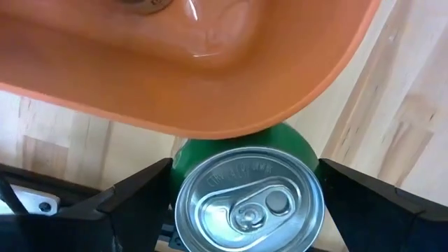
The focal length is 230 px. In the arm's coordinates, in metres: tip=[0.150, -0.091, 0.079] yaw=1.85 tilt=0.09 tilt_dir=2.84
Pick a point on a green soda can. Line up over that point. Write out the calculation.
Green soda can: at (249, 208)
Spot straight below the gripper: (246, 167)
Error right in the image ≈ -0.003 m
Error up in the image ≈ -0.006 m
Image right, in the arm's axes = (cos(yaw), sin(yaw)) = (cos(1.85), sin(1.85)) = (-0.276, 0.961)
Image up, in the arm's axes = (-sin(yaw), cos(yaw)) = (-0.961, -0.276)
Move = error right * image right + error up * image up = -0.003 * (-0.276, 0.961) + (-0.006) * (-0.961, -0.276) = (0.007, -0.001) m
Goal = tip + move = (0.150, -0.091) + (0.007, -0.001) = (0.157, -0.092) m
Length of the move = sqrt(0.007^2 + (-0.001)^2) = 0.007 m
Lined up before moving (within 0.02 m)? 0.007 < 0.02, so yes
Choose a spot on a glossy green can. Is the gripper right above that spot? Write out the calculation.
Glossy green can: at (278, 137)
Spot straight below the gripper: (246, 167)
Error right in the image ≈ 0.010 m
Error up in the image ≈ 0.020 m
Image right, in the arm's axes = (cos(yaw), sin(yaw)) = (cos(1.85), sin(1.85)) = (-0.276, 0.961)
Image up, in the arm's axes = (-sin(yaw), cos(yaw)) = (-0.961, -0.276)
Move = error right * image right + error up * image up = 0.010 * (-0.276, 0.961) + 0.020 * (-0.961, -0.276) = (-0.022, 0.004) m
Goal = tip + move = (0.150, -0.091) + (-0.022, 0.004) = (0.128, -0.087) m
Length of the move = sqrt((-0.022)^2 + 0.004^2) = 0.022 m
Lined up (within 0.02 m)? 0.022 >= 0.02, so no
